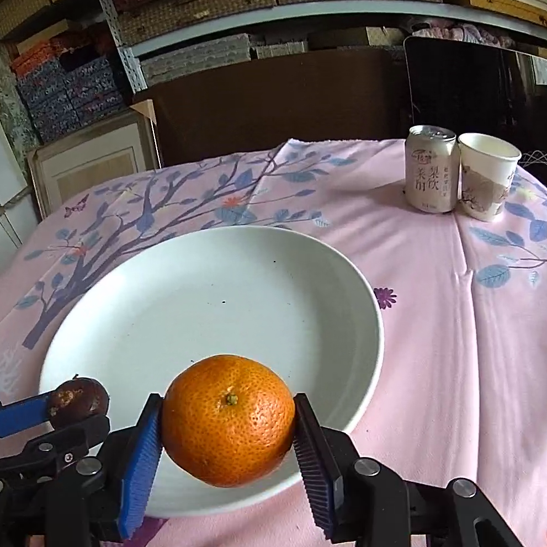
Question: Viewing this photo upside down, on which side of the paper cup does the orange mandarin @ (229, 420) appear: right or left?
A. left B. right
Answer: B.

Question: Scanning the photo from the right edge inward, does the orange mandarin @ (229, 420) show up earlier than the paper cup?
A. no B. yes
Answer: A.

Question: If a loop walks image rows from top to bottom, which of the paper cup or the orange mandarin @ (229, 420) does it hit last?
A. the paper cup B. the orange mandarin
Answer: B.

